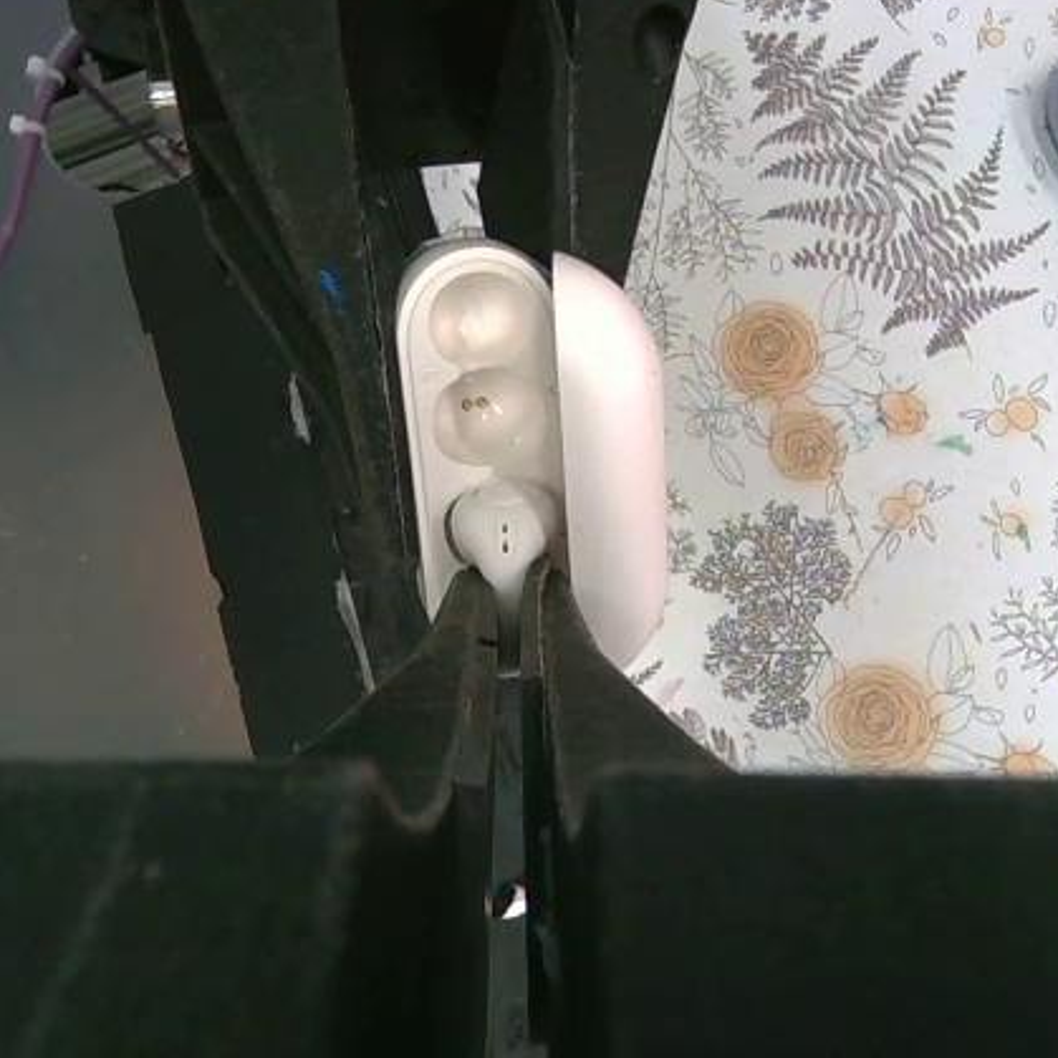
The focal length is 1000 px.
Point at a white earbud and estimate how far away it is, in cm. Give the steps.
Pixel: (503, 521)
Opposite edges: (473, 566), (557, 510)
Span in the image = sqrt((557 - 473)^2 + (566 - 510)^2) = 101 px
True span: about 1.5 cm
Distance = focal length * true span / span in the image = 1000 * 1.5 / 101 = 14.9 cm
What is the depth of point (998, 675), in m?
0.366
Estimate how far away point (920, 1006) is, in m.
0.030
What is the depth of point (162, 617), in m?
0.418
